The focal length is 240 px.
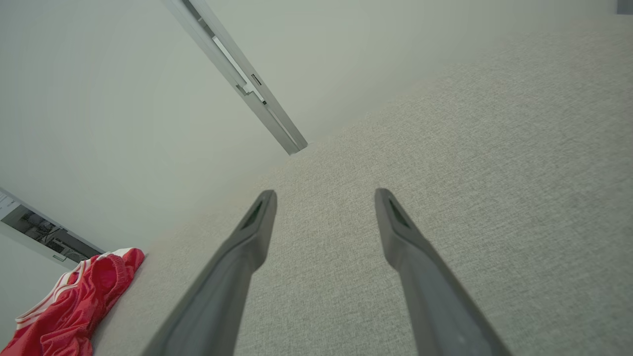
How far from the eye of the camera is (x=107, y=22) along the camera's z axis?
0.584m

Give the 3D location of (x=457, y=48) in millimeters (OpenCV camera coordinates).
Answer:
(379, -347, 644)

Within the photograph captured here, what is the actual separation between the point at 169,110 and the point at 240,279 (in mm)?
804

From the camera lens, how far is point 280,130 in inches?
30.33

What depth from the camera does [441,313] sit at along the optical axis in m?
0.060

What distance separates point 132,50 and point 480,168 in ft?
2.692

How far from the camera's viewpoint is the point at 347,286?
208 millimetres

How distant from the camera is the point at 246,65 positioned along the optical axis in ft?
2.160

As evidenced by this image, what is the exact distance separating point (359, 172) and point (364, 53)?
478 mm

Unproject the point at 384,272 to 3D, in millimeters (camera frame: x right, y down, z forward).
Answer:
(56, 78, 199)

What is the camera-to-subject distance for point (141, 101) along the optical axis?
2.305 ft

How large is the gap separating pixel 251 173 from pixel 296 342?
70.1 cm

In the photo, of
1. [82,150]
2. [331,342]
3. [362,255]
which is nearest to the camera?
[331,342]

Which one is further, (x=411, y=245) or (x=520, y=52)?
(x=520, y=52)

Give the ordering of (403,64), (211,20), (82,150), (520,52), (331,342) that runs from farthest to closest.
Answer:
(82,150), (403,64), (211,20), (520,52), (331,342)

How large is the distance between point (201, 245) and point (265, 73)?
48.7 centimetres

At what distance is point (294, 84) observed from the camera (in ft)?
2.269

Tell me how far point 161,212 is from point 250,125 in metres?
0.532

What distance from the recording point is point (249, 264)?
0.081 metres

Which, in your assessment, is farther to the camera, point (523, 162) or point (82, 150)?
point (82, 150)

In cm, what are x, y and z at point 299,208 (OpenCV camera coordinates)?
(-2.2, 4.1, 32.0)

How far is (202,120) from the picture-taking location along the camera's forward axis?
0.743 metres

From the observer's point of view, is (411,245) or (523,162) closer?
(411,245)
